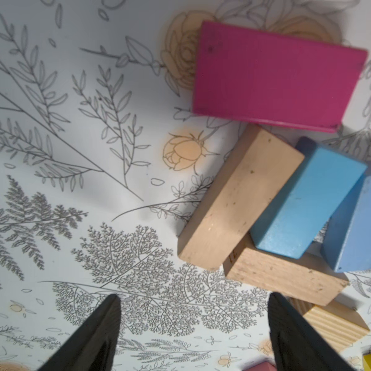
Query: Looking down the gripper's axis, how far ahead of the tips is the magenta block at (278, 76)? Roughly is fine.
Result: 2 centimetres in the pointing direction.
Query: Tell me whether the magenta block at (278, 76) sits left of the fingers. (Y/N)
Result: N.
